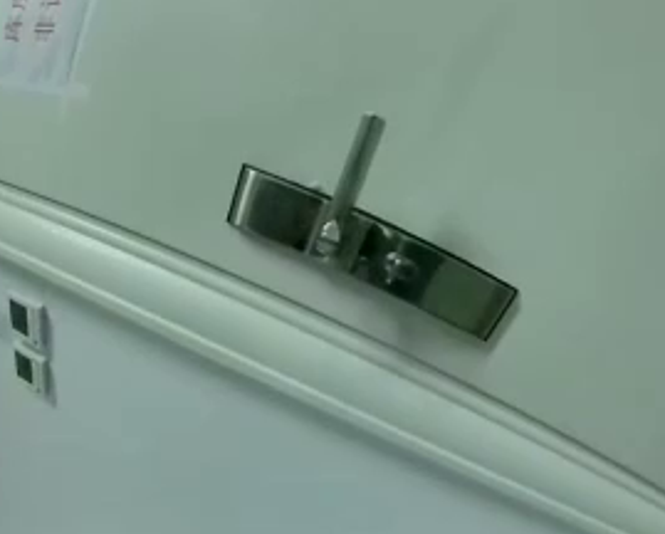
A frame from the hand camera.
What's the 3D distance the spot at pixel (75,149) to the spot at pixel (480,458)?
Approx. 679 millimetres

What's the 3D distance the spot at pixel (218,322) to the spot at pixel (199,396)?
Approx. 137 millimetres

What's the 3D distance the spot at pixel (317,423) to the spot at pixel (186,87)?
Approx. 448 millimetres

Between the spot at pixel (199,396) and the spot at pixel (186,87), what's closest to the camera?
The spot at pixel (186,87)

